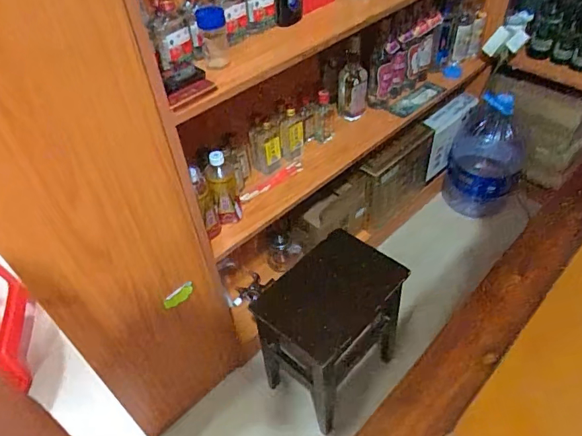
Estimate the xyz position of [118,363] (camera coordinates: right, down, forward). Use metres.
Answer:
(-0.377, 0.318, 1.010)

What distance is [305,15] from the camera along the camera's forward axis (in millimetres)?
1074

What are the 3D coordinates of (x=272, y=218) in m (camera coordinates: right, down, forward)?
(-0.045, 0.001, 1.151)

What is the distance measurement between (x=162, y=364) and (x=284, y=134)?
0.659 m

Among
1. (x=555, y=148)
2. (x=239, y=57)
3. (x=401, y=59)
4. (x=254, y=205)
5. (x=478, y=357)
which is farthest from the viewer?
(x=555, y=148)

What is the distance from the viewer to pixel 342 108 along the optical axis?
4.753ft

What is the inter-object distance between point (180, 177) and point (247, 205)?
0.892 ft

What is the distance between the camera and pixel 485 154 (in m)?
1.753

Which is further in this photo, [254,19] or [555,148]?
[555,148]

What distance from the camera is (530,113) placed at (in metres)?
1.661

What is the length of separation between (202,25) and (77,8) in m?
0.273

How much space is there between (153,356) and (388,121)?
917mm

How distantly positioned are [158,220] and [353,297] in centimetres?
48.0

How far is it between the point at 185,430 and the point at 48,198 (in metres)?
0.810

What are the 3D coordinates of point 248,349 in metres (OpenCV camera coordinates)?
(-0.129, 0.396, 1.397)

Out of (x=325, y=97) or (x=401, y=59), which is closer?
(x=325, y=97)

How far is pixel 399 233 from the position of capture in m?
1.788

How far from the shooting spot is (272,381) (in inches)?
52.13

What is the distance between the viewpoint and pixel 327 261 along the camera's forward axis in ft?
3.717

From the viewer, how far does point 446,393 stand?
1.662 ft

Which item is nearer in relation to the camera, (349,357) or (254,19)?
(254,19)

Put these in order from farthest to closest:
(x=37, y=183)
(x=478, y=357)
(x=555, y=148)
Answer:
(x=555, y=148), (x=37, y=183), (x=478, y=357)

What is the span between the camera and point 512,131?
1.683 meters
